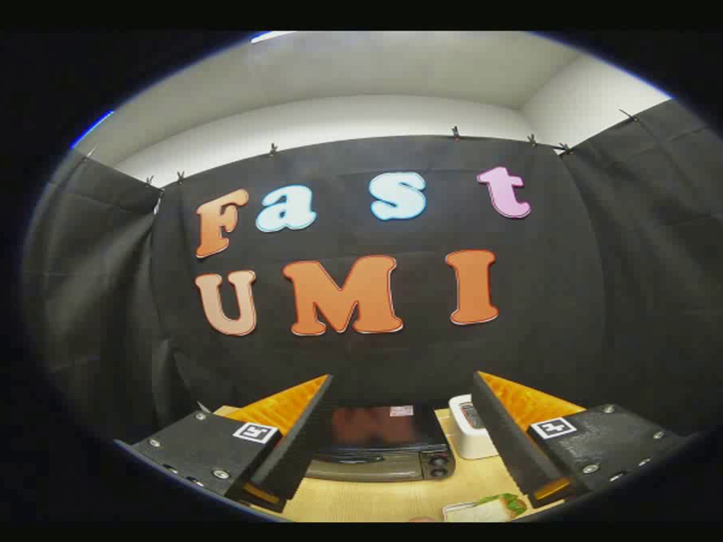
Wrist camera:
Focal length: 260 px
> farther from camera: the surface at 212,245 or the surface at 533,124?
the surface at 533,124
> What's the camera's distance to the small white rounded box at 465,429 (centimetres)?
~38.8 centimeters
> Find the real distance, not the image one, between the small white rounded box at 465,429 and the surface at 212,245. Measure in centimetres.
~102.2 centimeters
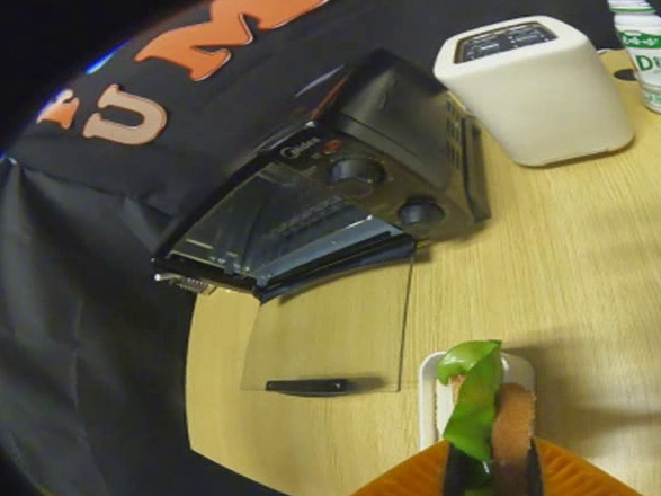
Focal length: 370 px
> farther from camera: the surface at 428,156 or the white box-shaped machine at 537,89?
the surface at 428,156
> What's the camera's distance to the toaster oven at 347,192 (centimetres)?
~24.8 centimeters
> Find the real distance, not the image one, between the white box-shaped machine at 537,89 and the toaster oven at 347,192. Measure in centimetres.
~15.8 centimeters
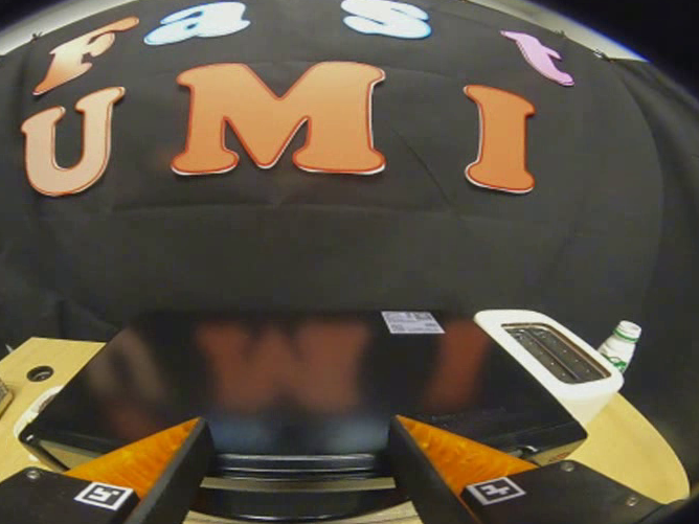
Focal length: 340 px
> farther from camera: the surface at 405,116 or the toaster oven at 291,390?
the surface at 405,116
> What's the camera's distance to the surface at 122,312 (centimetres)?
~59.2 centimeters
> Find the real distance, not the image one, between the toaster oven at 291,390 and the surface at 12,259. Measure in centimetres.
~83.9 centimeters
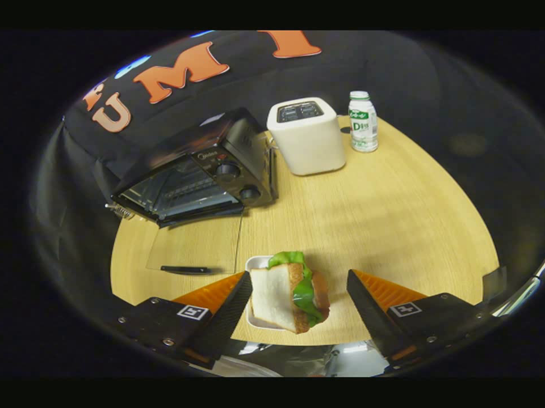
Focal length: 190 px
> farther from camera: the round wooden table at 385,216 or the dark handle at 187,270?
the dark handle
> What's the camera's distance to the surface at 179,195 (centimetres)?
~46.6 centimeters
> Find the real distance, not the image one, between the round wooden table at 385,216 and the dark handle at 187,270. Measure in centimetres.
~39.0 centimeters
